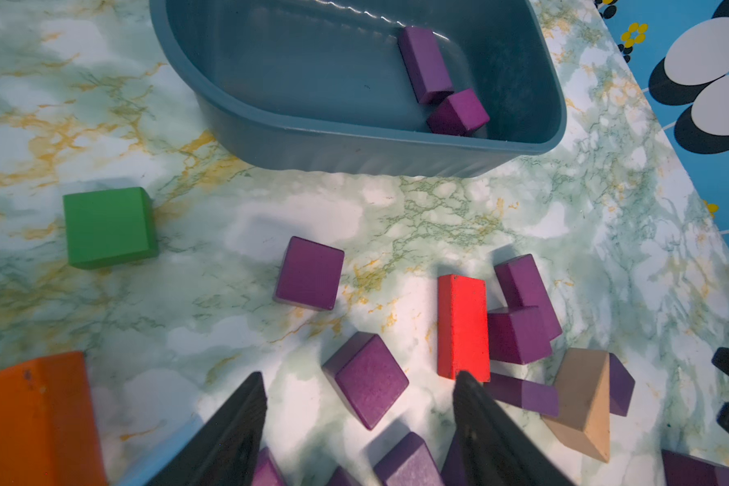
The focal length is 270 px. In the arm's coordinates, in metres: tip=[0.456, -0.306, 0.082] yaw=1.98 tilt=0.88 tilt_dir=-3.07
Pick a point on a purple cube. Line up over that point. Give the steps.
Purple cube: at (367, 383)
Going straight down, the gripper lands at: (310, 365)
Error right in the picture ~ 0.023 m
Error up in the picture ~ -0.005 m
Picture right, in the arm's axes = (cos(yaw), sin(yaw)) = (cos(1.98), sin(1.98)) = (-0.398, 0.917)
Picture up, in the arm's axes = (-sin(yaw), cos(yaw)) = (-0.917, -0.398)
Move = error right * picture right + error up * picture up = 0.023 * (-0.398, 0.917) + (-0.005) * (-0.917, -0.398) = (-0.005, 0.023) m
New position = tip + move = (0.456, -0.306) + (-0.005, 0.023) = (0.451, -0.283) m
Length of the move = sqrt((-0.005)**2 + 0.023**2) = 0.024 m
Lined up already (within 0.02 m)? 0.024 >= 0.02, so no
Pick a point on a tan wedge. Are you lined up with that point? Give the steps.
Tan wedge: at (586, 408)
Going straight down, the gripper lands at: (310, 365)
Error right in the picture ~ 0.179 m
Error up in the picture ~ -0.029 m
Picture right, in the arm's axes = (cos(yaw), sin(yaw)) = (cos(1.98), sin(1.98)) = (-0.398, 0.917)
Picture up, in the arm's axes = (-sin(yaw), cos(yaw)) = (-0.917, -0.398)
Move = error right * picture right + error up * picture up = 0.179 * (-0.398, 0.917) + (-0.029) * (-0.917, -0.398) = (-0.045, 0.176) m
New position = tip + move = (0.456, -0.306) + (-0.045, 0.176) = (0.411, -0.130) m
Length of the move = sqrt((-0.045)**2 + 0.176**2) = 0.182 m
Lined up (within 0.02 m)? 0.182 >= 0.02, so no
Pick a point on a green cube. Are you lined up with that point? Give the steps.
Green cube: at (108, 226)
Going straight down, the gripper lands at: (310, 365)
Error right in the picture ~ -0.100 m
Error up in the picture ~ 0.060 m
Picture right, in the arm's axes = (cos(yaw), sin(yaw)) = (cos(1.98), sin(1.98)) = (-0.398, 0.917)
Picture up, in the arm's axes = (-sin(yaw), cos(yaw)) = (-0.917, -0.398)
Move = error right * picture right + error up * picture up = -0.100 * (-0.398, 0.917) + 0.060 * (-0.917, -0.398) = (-0.015, -0.116) m
New position = tip + move = (0.456, -0.306) + (-0.015, -0.116) = (0.441, -0.422) m
Length of the move = sqrt((-0.015)**2 + (-0.116)**2) = 0.117 m
Lined up (within 0.02 m)? 0.117 >= 0.02, so no
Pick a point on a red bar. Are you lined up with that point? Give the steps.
Red bar: at (462, 326)
Going straight down, the gripper lands at: (310, 365)
Error right in the picture ~ 0.096 m
Error up in the picture ~ 0.020 m
Picture right, in the arm's axes = (cos(yaw), sin(yaw)) = (cos(1.98), sin(1.98)) = (-0.398, 0.917)
Picture up, in the arm's axes = (-sin(yaw), cos(yaw)) = (-0.917, -0.398)
Move = error right * picture right + error up * picture up = 0.096 * (-0.398, 0.917) + 0.020 * (-0.917, -0.398) = (-0.057, 0.080) m
New position = tip + move = (0.456, -0.306) + (-0.057, 0.080) = (0.399, -0.226) m
Length of the move = sqrt((-0.057)**2 + 0.080**2) = 0.098 m
Lined up (within 0.02 m)? 0.098 >= 0.02, so no
